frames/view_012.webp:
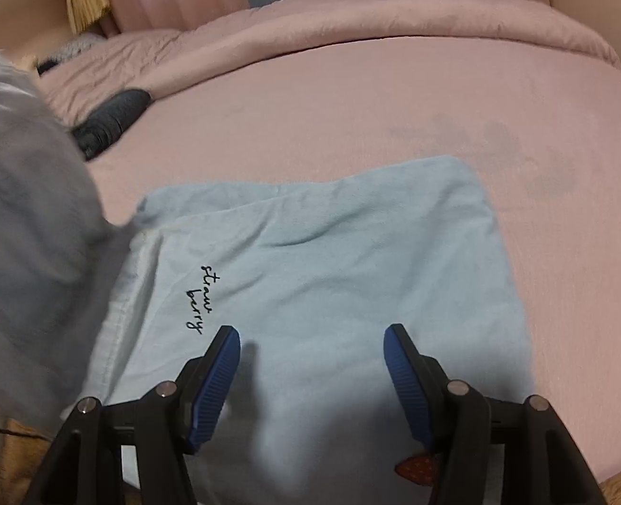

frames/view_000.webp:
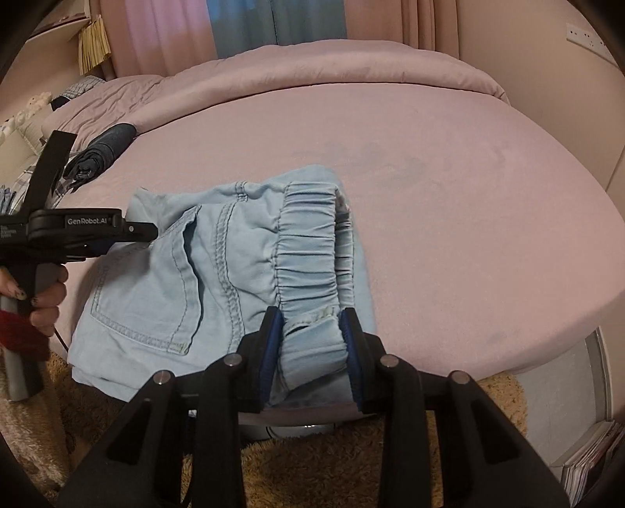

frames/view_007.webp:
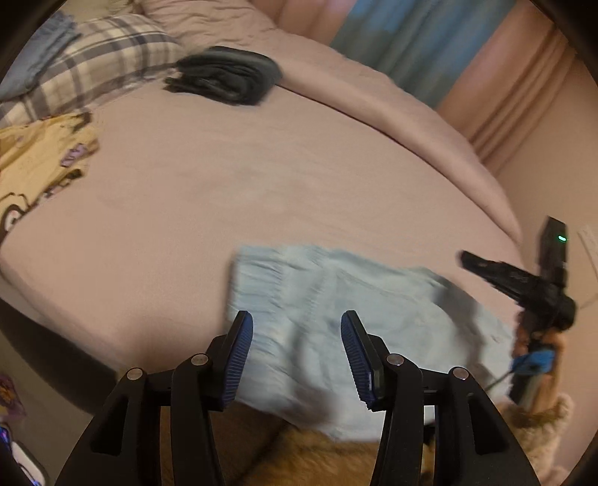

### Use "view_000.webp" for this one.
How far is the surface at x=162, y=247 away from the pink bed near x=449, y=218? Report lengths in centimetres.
24.5 cm

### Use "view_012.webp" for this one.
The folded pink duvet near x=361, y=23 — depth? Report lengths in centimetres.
44.0 cm

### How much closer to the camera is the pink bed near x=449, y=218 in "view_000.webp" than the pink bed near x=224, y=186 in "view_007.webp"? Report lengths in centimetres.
7.0 cm

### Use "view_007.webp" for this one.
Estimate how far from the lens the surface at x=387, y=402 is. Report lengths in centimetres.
6.1 cm

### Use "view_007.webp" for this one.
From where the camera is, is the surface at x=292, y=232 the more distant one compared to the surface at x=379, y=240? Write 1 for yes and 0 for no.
0

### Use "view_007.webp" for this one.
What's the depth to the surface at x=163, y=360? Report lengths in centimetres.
13.9 cm

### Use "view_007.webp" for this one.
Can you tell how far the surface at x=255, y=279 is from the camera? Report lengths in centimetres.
19.1 cm

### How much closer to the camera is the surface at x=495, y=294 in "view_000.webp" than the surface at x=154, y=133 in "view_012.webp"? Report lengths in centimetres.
29.2 cm

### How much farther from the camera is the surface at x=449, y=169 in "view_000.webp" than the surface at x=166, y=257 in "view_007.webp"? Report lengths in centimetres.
4.1 cm

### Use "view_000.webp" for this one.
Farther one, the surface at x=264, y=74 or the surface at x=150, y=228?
the surface at x=264, y=74

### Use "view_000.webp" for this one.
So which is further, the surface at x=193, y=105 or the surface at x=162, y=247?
the surface at x=193, y=105

